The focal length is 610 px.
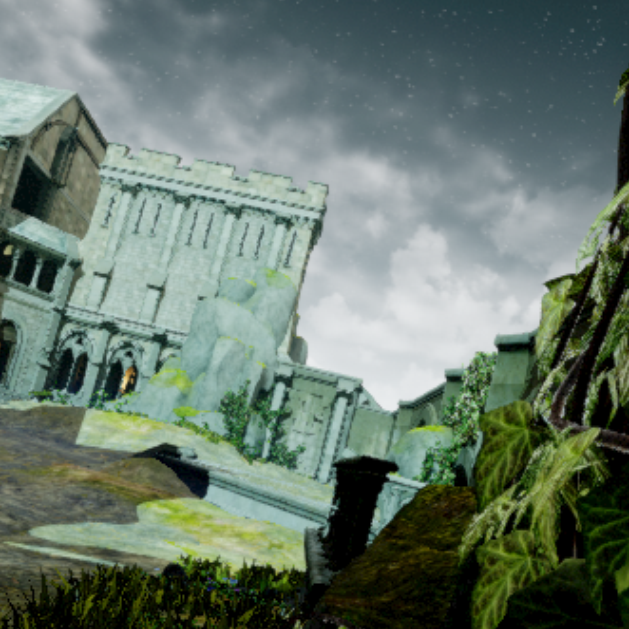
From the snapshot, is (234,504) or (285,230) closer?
(234,504)

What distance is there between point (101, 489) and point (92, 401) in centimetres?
2185

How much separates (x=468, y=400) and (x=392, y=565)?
15433mm

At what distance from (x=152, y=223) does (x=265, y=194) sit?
23.0 feet

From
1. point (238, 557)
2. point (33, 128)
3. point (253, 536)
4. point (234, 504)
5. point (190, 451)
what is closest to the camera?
point (238, 557)

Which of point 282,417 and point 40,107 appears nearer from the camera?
point 282,417

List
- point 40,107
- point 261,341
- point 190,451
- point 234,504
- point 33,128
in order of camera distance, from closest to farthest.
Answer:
point 234,504, point 190,451, point 261,341, point 33,128, point 40,107

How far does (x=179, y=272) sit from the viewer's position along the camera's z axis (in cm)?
3625

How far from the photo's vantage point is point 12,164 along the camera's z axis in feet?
114

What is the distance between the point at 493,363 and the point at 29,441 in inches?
610

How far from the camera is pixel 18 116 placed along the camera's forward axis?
122 ft

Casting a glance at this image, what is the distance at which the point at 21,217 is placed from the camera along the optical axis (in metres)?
34.7

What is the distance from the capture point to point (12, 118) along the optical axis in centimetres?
3685

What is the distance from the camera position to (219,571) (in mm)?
7588

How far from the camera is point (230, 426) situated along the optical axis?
102ft

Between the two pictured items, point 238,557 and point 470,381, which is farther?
point 470,381

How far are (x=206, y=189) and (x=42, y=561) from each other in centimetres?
3241

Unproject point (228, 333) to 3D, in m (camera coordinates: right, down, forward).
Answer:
(-4.89, 1.12, 33.39)

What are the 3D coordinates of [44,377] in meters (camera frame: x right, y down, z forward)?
(-15.93, 3.63, 33.60)

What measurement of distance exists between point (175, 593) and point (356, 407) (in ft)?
94.4

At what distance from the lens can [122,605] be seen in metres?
4.51

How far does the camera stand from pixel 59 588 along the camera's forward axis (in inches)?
178

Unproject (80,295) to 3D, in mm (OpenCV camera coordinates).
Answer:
(-14261, -1149, 35537)
